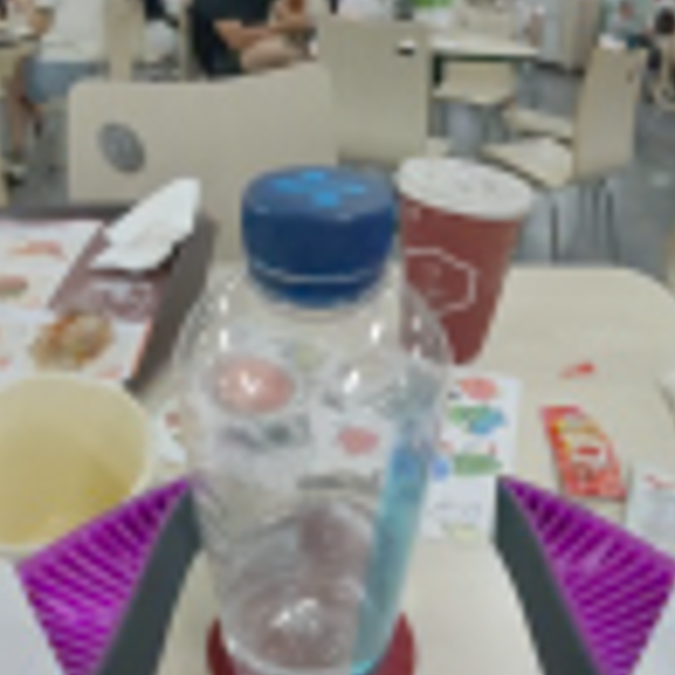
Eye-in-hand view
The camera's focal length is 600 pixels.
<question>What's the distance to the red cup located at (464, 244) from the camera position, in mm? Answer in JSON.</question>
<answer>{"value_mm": 357}</answer>
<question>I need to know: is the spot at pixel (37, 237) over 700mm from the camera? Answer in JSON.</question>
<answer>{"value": false}</answer>
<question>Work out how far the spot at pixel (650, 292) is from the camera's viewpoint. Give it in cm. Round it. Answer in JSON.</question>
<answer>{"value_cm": 52}</answer>
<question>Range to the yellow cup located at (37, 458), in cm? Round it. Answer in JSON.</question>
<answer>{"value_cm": 23}</answer>
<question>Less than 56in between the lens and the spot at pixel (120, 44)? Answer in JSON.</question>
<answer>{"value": false}</answer>
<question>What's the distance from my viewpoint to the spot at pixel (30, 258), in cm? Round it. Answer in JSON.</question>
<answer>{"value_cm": 49}</answer>
